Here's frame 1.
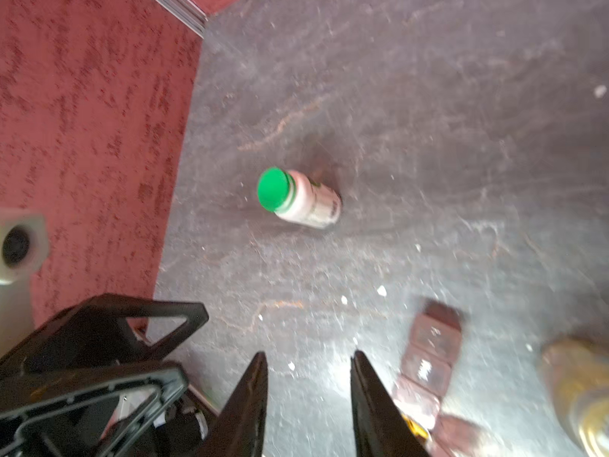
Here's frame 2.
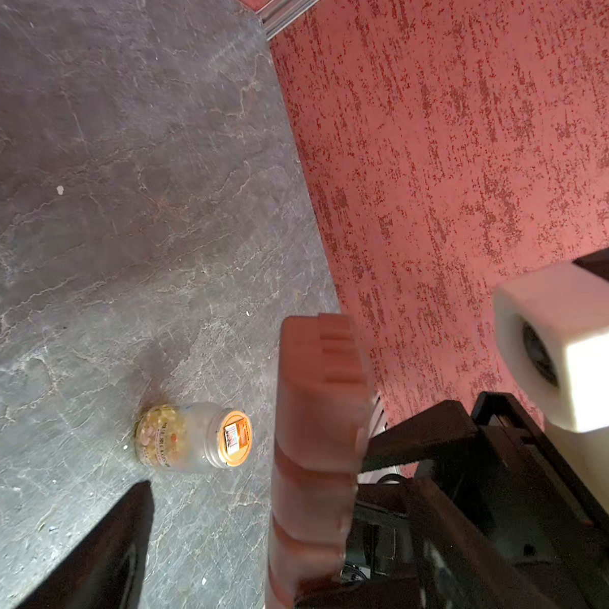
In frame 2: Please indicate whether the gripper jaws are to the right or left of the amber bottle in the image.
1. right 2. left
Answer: 1
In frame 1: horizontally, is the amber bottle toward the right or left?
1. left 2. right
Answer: 2
